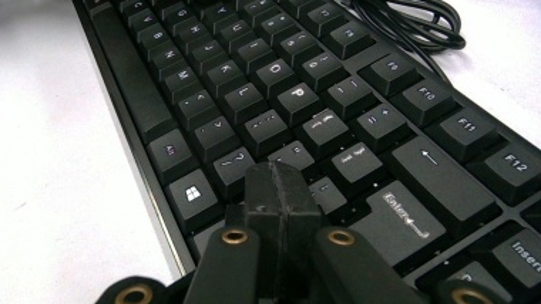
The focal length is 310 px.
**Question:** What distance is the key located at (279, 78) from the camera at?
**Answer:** Close to 13.8 cm.

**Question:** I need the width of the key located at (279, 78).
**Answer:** roughly 1.7 cm

